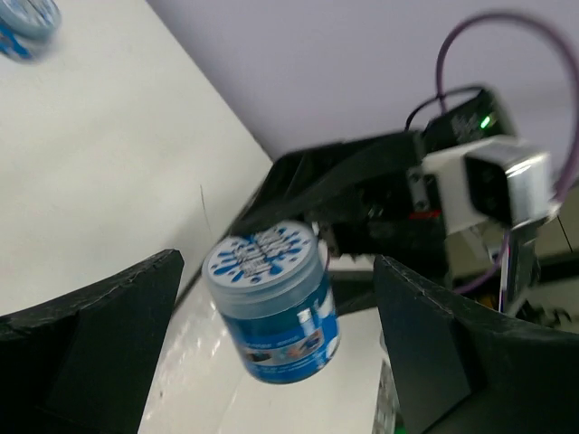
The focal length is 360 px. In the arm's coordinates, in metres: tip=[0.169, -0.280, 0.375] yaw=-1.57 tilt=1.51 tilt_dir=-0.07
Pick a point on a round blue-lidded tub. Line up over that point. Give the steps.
Round blue-lidded tub: at (266, 278)
Where the gripper would land: (24, 371)
Error right in the image ~ 0.019 m
Error up in the image ~ 0.006 m
Image right, in the arm's axes = (cos(yaw), sin(yaw)) = (cos(-1.57), sin(-1.57)) = (0.001, -1.000)
Image up, in the arm's axes = (-sin(yaw), cos(yaw)) = (1.000, 0.001)
Move = error right * image right + error up * image up = 0.019 * (0.001, -1.000) + 0.006 * (1.000, 0.001) = (0.006, -0.019) m
New position = tip + move = (0.169, -0.280) + (0.006, -0.019) = (0.175, -0.299) m
Distance to move = sqrt(0.006**2 + (-0.019)**2) = 0.01992 m
Already lined up (within 0.02 m)? 0.01992 < 0.02, so yes
